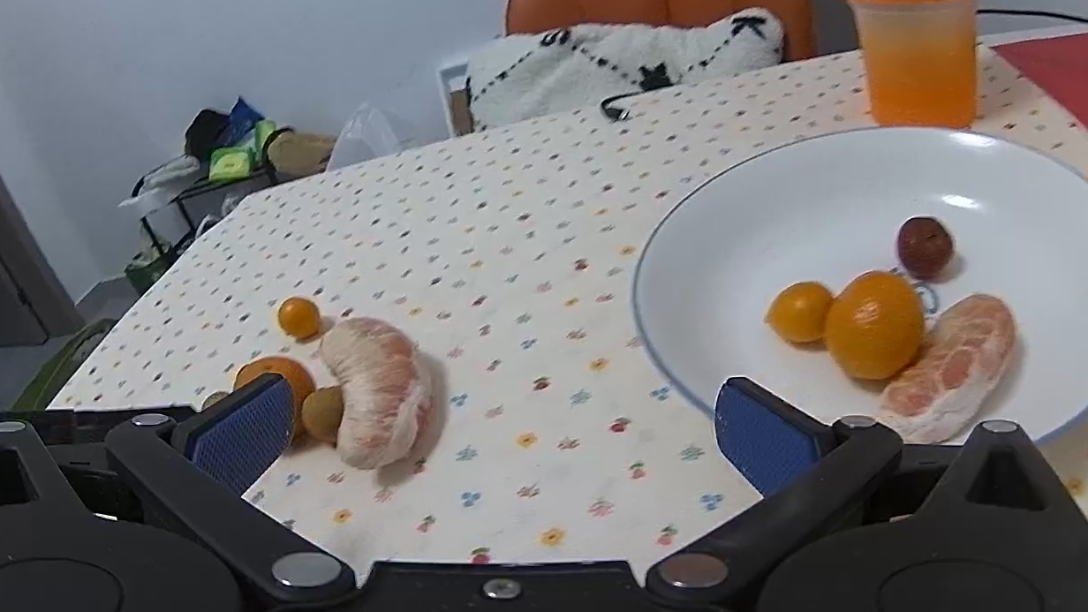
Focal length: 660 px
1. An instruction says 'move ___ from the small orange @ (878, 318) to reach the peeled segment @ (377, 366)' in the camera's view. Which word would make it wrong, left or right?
right
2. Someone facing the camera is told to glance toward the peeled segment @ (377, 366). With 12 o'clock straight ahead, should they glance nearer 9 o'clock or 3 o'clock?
3 o'clock
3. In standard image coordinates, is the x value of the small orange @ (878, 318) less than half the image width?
no
